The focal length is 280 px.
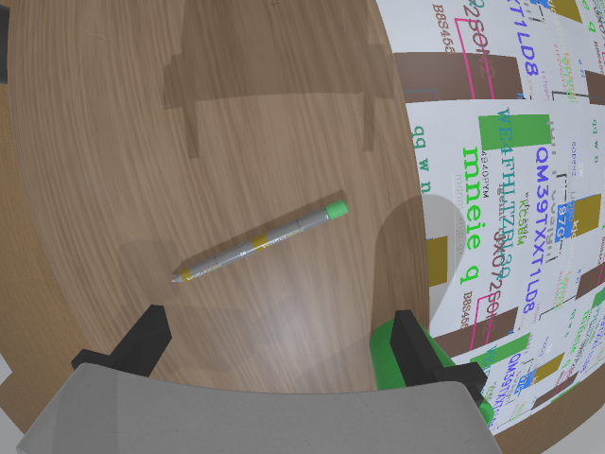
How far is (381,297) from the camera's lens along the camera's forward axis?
195 mm

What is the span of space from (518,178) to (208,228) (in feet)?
0.759

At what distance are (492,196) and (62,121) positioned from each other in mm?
327

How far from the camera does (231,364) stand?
210mm

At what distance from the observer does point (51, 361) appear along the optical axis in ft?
4.127

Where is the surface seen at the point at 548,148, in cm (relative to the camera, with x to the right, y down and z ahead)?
(20.4, -6.5, 16.5)

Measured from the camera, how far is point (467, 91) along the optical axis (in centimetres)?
15.5

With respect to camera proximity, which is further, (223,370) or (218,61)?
(223,370)

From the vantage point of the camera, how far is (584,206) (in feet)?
0.594

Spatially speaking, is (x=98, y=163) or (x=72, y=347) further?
(x=72, y=347)

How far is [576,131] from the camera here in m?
0.161

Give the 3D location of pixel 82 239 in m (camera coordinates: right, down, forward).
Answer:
(-0.172, 0.010, 0.175)

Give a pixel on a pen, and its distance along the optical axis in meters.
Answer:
(263, 241), 0.170 meters

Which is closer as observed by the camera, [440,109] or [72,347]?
[440,109]

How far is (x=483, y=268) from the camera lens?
0.631 ft

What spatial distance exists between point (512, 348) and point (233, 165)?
0.319 metres

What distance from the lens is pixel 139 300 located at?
191mm

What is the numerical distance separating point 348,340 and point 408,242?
88 mm
